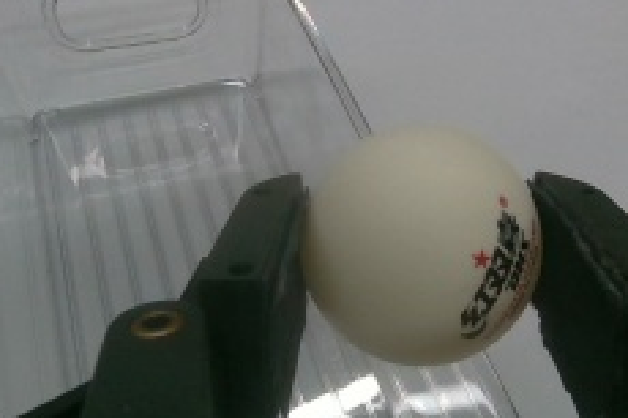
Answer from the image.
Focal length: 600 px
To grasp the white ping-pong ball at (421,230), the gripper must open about 3.3 centimeters.
